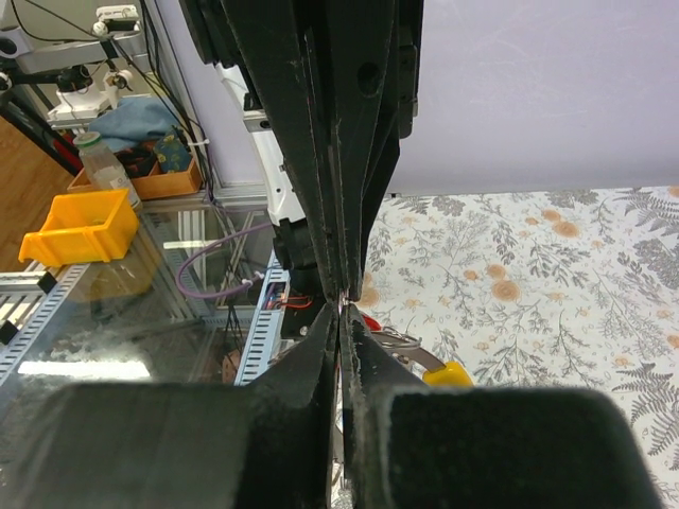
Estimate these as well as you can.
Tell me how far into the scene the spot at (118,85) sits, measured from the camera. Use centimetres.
Approx. 119.6 cm
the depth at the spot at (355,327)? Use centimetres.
Approx. 11.6 cm
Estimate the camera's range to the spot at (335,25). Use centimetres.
Approx. 11.1 cm
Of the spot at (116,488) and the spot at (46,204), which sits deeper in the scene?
The spot at (46,204)
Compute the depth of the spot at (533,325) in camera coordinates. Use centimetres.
Approx. 55.0 cm
